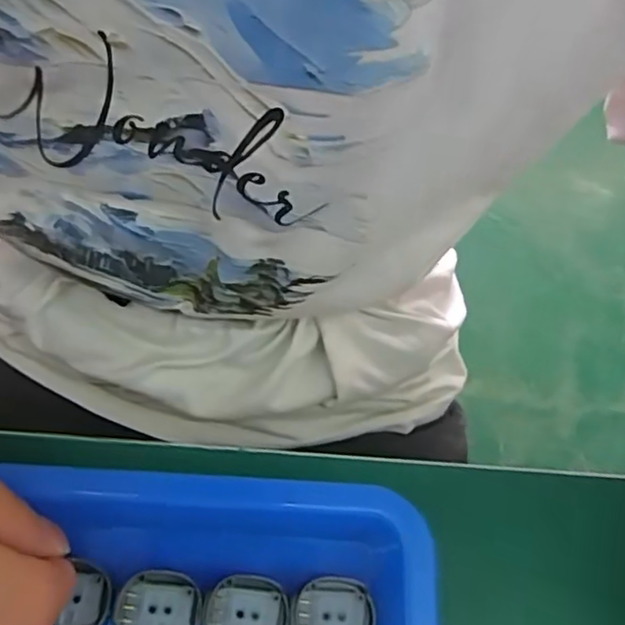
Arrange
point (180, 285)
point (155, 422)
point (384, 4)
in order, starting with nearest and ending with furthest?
point (384, 4), point (180, 285), point (155, 422)

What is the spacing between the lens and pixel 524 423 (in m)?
1.02

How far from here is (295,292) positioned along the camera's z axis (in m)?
0.29

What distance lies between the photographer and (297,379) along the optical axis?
0.36 m

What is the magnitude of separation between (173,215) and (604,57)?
0.18 meters

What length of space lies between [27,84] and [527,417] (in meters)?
0.96

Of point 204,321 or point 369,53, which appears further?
point 204,321

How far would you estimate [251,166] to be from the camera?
0.24 meters

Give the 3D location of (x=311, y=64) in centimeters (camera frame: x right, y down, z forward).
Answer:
(-0.1, -7.9, 19.7)

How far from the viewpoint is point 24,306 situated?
0.35 metres

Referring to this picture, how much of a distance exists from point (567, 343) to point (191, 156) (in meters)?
0.93

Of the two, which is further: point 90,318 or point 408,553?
point 90,318

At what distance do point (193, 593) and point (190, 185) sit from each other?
16.2cm

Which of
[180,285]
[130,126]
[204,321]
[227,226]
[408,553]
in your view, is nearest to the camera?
[408,553]

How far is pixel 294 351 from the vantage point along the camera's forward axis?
13.50 inches

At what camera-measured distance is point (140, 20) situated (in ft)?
0.64

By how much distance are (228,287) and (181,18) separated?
0.415ft

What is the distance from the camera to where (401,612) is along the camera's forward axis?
197 mm

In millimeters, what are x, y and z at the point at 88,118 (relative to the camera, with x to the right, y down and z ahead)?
(-89, -76, 236)

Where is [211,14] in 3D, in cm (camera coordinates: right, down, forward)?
(-3.3, -9.3, 19.2)

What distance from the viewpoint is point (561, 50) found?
20.9 cm

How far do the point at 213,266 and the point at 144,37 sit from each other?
112 mm

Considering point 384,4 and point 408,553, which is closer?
point 384,4
